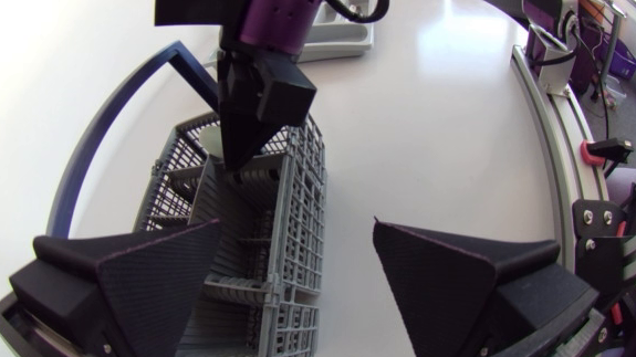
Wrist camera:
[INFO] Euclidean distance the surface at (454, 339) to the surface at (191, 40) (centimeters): 97.0
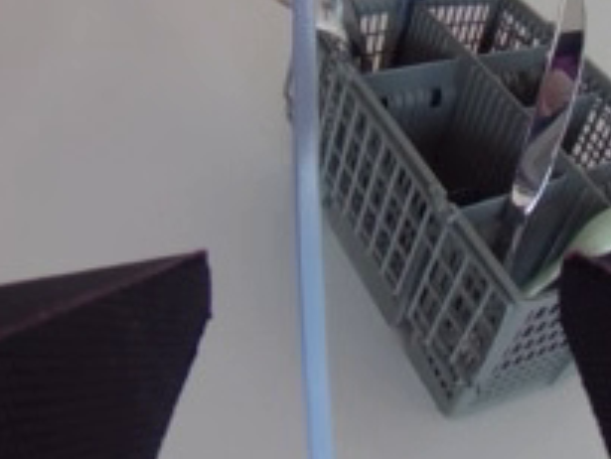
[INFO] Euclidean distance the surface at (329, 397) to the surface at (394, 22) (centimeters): 22.2
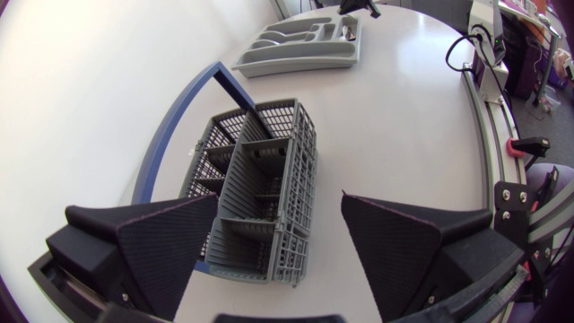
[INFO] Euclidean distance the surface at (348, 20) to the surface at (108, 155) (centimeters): 91.1
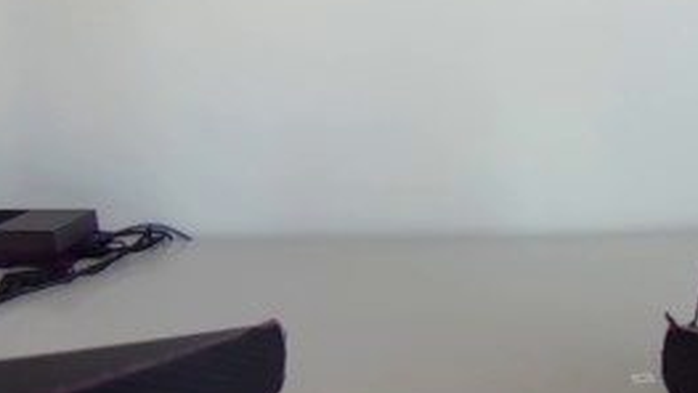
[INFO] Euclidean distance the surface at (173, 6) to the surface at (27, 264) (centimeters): 41.0
